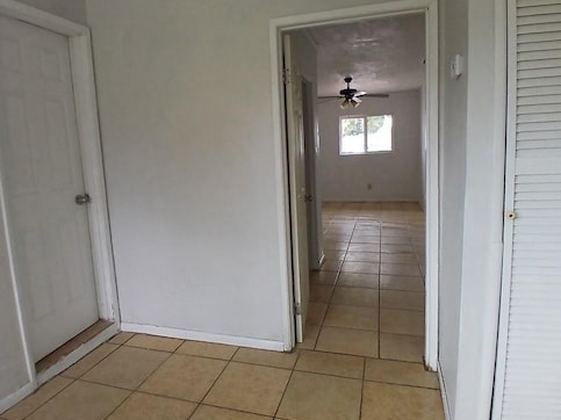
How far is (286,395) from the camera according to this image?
193 cm

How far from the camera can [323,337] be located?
248 cm

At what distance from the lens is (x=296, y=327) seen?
2.39 m

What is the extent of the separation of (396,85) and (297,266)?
528cm

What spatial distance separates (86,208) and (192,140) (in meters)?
0.95

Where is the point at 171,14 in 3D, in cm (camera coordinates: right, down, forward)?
(-70, -125, 207)

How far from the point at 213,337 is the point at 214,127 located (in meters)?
1.45

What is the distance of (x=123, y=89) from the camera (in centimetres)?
225

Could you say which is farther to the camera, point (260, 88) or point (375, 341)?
point (375, 341)

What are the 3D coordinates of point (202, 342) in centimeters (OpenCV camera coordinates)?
(-55, 92, 246)

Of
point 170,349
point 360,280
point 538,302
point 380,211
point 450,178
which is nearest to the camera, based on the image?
point 538,302

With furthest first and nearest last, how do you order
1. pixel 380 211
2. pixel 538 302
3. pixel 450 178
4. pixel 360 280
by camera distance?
1. pixel 380 211
2. pixel 360 280
3. pixel 450 178
4. pixel 538 302

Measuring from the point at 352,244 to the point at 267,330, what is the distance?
262cm

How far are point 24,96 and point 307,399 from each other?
236 centimetres

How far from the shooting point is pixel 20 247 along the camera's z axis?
2.00m

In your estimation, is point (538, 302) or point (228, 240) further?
point (228, 240)

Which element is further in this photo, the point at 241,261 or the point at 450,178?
the point at 241,261

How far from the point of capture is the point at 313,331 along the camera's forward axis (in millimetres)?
2548

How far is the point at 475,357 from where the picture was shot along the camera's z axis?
1.48 metres

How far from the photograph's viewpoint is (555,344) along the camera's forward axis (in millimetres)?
1406

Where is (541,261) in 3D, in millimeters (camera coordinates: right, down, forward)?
(980, 189, 1340)

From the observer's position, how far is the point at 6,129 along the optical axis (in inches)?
73.4

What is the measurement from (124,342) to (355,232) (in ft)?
12.1
